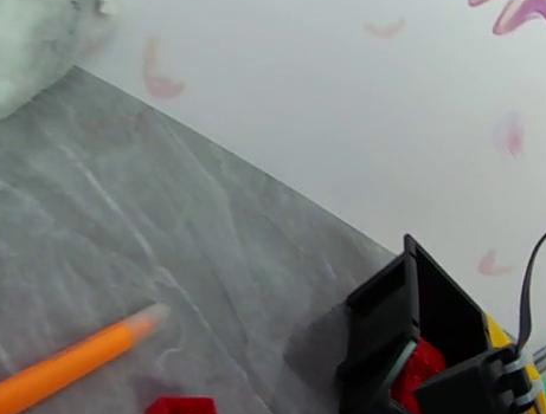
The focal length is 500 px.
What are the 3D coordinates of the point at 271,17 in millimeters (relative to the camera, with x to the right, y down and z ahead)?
(0, -165, 409)

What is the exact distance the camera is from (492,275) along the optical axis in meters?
0.639

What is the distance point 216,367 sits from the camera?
287mm

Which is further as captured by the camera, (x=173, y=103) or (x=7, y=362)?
(x=173, y=103)

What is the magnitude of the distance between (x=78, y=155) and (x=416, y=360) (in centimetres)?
31.4

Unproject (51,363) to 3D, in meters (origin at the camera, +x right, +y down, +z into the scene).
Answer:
(-0.101, 0.069, 0.203)

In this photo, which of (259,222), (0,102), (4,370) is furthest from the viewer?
(259,222)

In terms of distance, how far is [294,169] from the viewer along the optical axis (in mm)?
507

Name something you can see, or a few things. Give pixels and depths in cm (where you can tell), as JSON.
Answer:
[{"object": "black bin", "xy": [379, 323]}, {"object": "orange pen", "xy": [65, 367], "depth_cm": 20.7}, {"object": "desk", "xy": [38, 239], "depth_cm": 26.2}]

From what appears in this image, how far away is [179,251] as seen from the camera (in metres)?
0.338

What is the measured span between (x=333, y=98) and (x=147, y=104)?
0.565ft

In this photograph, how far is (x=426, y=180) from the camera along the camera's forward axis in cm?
53.2

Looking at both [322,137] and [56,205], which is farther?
[322,137]

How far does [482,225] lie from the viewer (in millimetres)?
580

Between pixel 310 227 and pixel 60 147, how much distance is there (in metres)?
0.255

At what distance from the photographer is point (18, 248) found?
248 millimetres

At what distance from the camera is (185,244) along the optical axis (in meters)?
0.347

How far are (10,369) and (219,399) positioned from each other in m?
0.124
